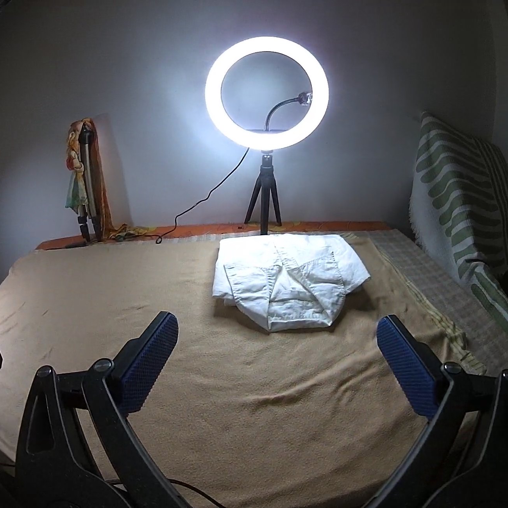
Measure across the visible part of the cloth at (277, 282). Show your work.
True size ≈ 23.1 cm
Edges: (213, 282), (363, 282)
Size in the image = 363 - 213 = 150 px
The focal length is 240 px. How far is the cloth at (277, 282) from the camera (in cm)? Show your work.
Depth = focal length × true size / size in the image = 240 × 23.1 / 150 = 37.0 cm
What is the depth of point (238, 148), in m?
0.573
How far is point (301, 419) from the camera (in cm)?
19.2
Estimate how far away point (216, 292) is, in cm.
33.6
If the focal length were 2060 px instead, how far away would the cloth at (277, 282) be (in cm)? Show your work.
Depth = focal length × true size / size in the image = 2060 × 23.1 / 150 = 317.2 cm
